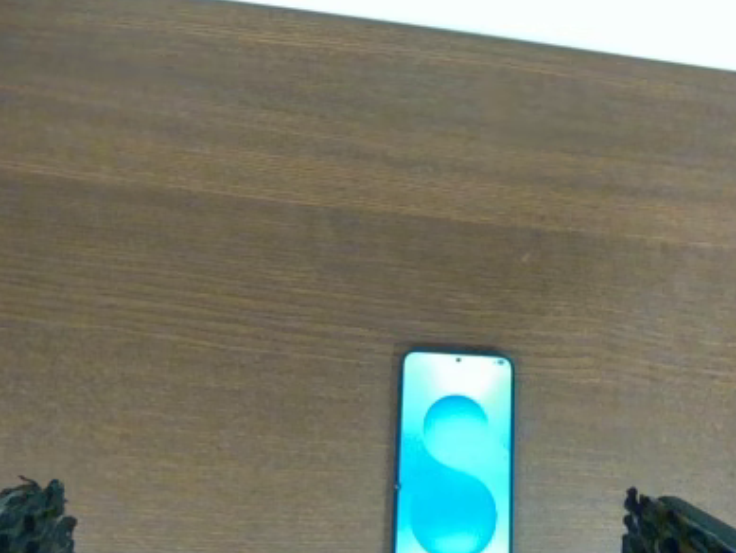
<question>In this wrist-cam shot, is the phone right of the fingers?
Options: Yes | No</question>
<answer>Yes</answer>
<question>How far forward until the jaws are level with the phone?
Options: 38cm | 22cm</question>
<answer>22cm</answer>
